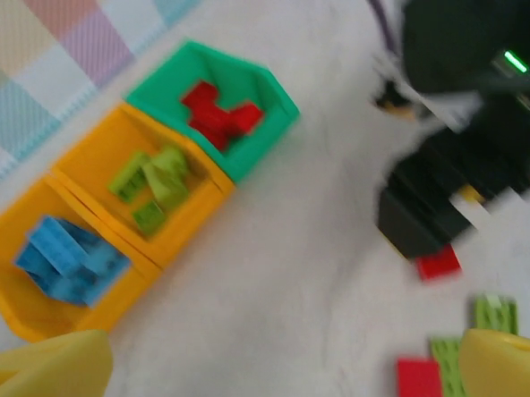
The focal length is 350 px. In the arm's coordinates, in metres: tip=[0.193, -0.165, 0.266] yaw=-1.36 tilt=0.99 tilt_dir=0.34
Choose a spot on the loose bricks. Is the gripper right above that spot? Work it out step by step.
Loose bricks: pixel (419, 387)
Spot straight below the gripper: (340, 395)
Gap right in the image ≈ 0.063 m
Gap up in the image ≈ 0.004 m
Image right, in the arm's axes = (cos(yaw), sin(yaw)) = (cos(-1.36), sin(-1.36)) = (0.209, -0.978)
Image up, in the arm's axes = (-sin(yaw), cos(yaw)) = (0.978, 0.209)
Move = gap right × image right + gap up × image up = 0.063 × (0.209, -0.978) + 0.004 × (0.978, 0.209) = (0.017, -0.061) m
Goal = tip + move = (0.193, -0.165) + (0.017, -0.061) = (0.210, -0.226) m
Length of the move = √(0.017² + (-0.061)²) = 0.063 m
Lined up (within 0.02 m)? 0.063 ≥ 0.02, so no
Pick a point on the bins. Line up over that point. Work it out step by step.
Bins: pixel (268, 134)
Spot straight below the gripper: (340, 395)
Gap right in the image ≈ -0.056 m
Gap up in the image ≈ 0.272 m
Image right, in the arm's axes = (cos(yaw), sin(yaw)) = (cos(-1.36), sin(-1.36)) = (0.209, -0.978)
Image up, in the arm's axes = (-sin(yaw), cos(yaw)) = (0.978, 0.209)
Move = gap right × image right + gap up × image up = -0.056 × (0.209, -0.978) + 0.272 × (0.978, 0.209) = (0.254, 0.112) m
Goal = tip + move = (0.193, -0.165) + (0.254, 0.112) = (0.447, -0.053) m
Length of the move = √(0.254² + 0.112²) = 0.278 m
Lined up to begin with (within 0.02 m)? 0.278 ≥ 0.02, so no
